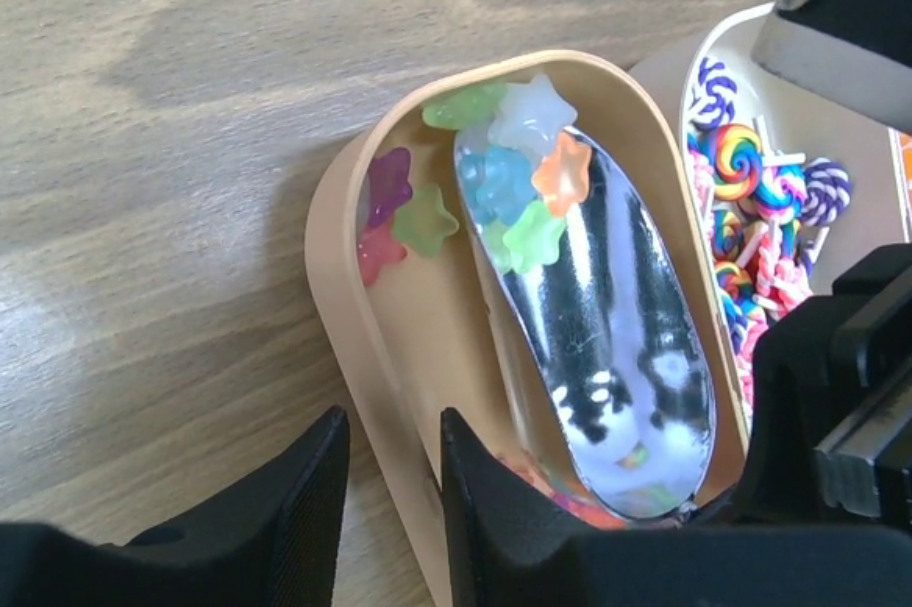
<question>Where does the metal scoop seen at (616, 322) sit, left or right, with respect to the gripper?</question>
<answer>Confirmed: right.</answer>
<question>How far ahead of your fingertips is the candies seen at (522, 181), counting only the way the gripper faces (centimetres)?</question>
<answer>4.1 cm along the approach axis.</answer>
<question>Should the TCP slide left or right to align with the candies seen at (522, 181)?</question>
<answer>Right, judging by the image.</answer>
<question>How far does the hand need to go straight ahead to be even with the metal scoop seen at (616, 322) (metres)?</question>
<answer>The metal scoop seen at (616, 322): 0.021 m.</answer>
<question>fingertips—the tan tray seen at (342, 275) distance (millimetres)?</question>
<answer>Estimated at 39 mm.</answer>
